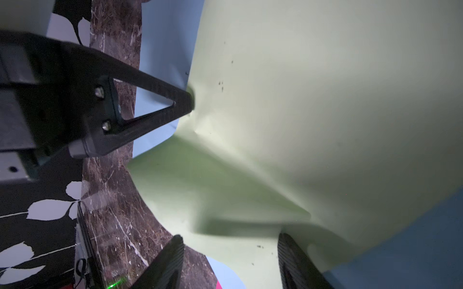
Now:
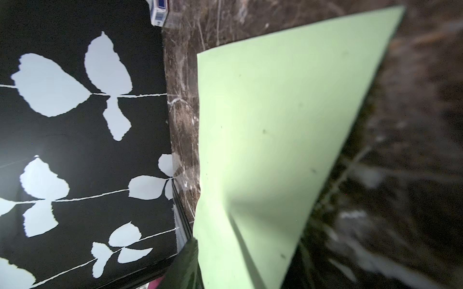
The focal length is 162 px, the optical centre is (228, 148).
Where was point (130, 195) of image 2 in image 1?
[28, 217]
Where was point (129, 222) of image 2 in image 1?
[22, 243]
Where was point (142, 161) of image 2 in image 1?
[48, 188]
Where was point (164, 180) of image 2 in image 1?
[70, 203]
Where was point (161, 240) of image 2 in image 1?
[57, 257]
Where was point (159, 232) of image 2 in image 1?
[55, 250]
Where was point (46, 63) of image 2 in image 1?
out of view
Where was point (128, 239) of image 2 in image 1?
[17, 259]
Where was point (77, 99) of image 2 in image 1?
out of view
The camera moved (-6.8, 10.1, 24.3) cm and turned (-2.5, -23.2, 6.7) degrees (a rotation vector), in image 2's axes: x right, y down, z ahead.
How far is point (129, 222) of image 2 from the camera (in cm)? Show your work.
Match in image 1: (22, 243)
Lens distortion: small, but non-square pixels can throw off triangulation
Depth ≈ 44.3 cm
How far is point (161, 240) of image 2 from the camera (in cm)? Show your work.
Match in image 1: (57, 257)
Lens distortion: small, but non-square pixels can throw off triangulation
Depth ≈ 50.9 cm
